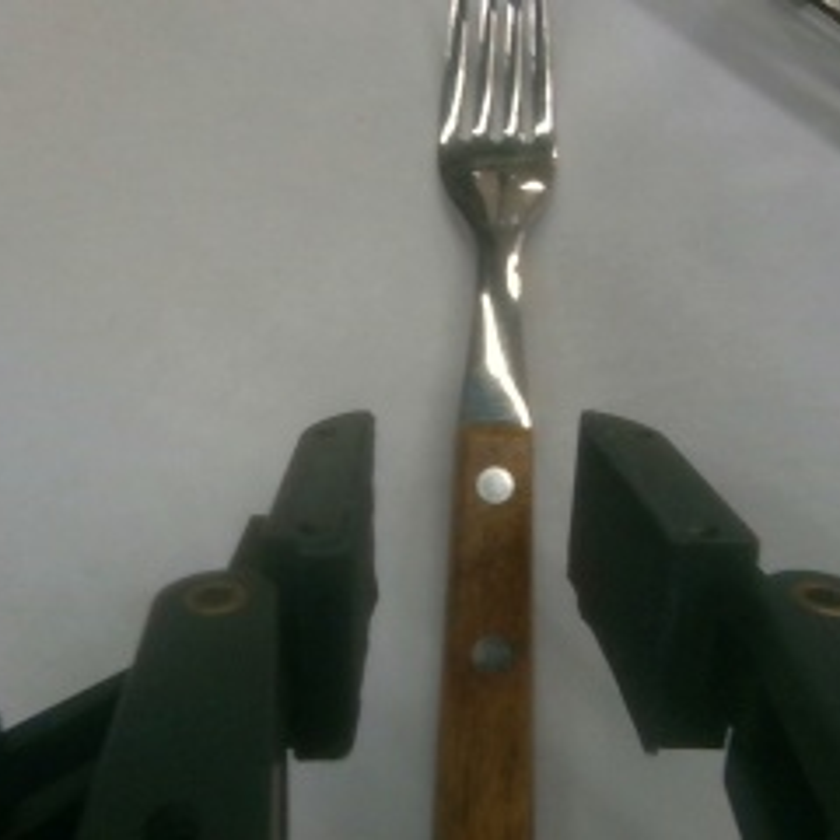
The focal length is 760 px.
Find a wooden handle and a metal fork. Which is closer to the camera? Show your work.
Wooden handle: at (484, 722), depth ≈ 10.1 cm
Metal fork: at (495, 138), depth ≈ 16.1 cm
Comparison: 10.1 < 16.1
Closer to the camera: wooden handle
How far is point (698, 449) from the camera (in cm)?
14.1
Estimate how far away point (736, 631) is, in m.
0.068
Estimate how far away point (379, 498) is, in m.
0.142
